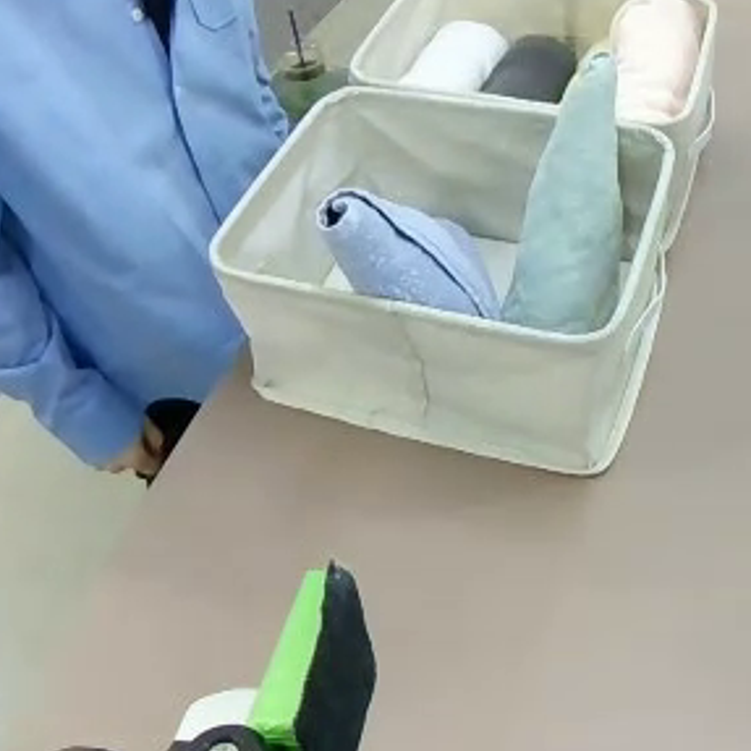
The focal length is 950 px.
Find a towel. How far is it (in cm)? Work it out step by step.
Position in the image: (566, 281)
Endpoints: (532, 182), (621, 203)
Span in the image = √((621 − 532)² + (203 − 182)²) = 91 px
Physical span ≈ 6.4 cm
Depth = focal length × physical span / span in the image = 950 × 6.4 / 91 = 66.8 cm
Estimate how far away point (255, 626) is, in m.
0.571
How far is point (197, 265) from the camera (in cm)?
80.7
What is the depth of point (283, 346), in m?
0.642
